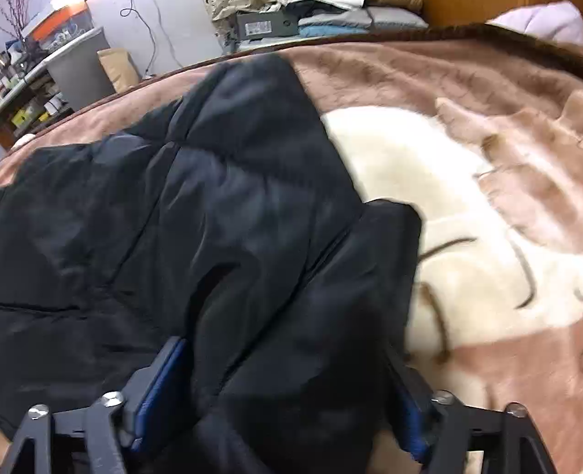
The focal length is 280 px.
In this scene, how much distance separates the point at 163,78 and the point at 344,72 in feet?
1.296

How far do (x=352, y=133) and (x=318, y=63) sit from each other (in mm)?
210

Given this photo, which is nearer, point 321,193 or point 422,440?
point 422,440

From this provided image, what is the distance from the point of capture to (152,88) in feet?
1.537

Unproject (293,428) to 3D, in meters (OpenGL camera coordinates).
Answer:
(0.002, -0.068, -0.085)

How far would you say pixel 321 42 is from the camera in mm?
478

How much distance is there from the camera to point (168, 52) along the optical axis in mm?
1133

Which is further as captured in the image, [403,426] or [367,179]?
[367,179]

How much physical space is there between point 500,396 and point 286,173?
203mm

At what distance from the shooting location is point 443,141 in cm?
27.2

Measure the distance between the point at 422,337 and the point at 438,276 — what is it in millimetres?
49

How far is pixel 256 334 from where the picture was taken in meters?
0.114

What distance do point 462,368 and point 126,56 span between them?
1.675m

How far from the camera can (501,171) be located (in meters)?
0.245

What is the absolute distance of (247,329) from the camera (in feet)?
0.373

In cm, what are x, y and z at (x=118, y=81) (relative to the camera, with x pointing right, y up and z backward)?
(-82.0, 78.9, -104.4)

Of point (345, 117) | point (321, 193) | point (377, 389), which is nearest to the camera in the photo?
point (377, 389)

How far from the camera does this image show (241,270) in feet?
0.401

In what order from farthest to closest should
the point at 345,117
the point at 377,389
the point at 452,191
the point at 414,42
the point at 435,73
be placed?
the point at 414,42
the point at 435,73
the point at 345,117
the point at 452,191
the point at 377,389

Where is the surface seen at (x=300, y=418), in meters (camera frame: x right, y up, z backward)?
(0.004, -0.064, -0.087)

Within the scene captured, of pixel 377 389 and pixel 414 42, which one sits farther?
pixel 414 42

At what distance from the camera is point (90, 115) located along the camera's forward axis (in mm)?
506

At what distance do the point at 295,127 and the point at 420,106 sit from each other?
0.801 ft
